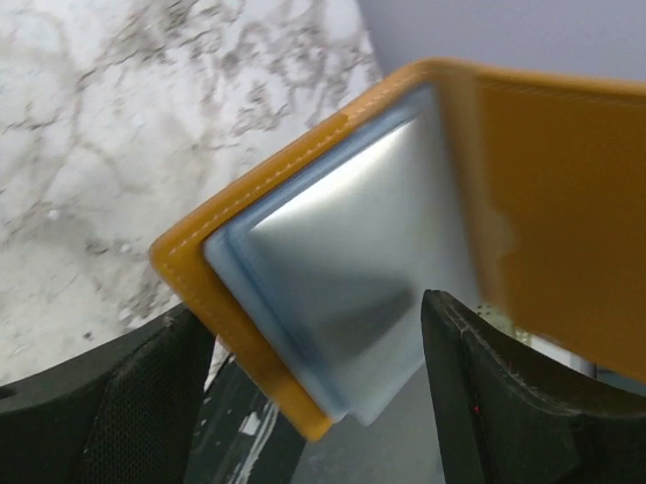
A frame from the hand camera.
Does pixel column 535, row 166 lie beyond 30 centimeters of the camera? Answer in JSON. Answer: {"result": false}
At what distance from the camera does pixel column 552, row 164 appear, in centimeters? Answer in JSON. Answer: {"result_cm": 12.3}
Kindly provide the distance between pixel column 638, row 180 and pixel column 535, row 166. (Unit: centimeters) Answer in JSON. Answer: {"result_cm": 2.4}
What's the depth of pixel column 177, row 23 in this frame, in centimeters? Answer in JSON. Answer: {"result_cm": 34.6}
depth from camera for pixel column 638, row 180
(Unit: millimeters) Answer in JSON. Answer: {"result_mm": 111}
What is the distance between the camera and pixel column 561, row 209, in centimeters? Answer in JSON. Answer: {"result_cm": 12.9}
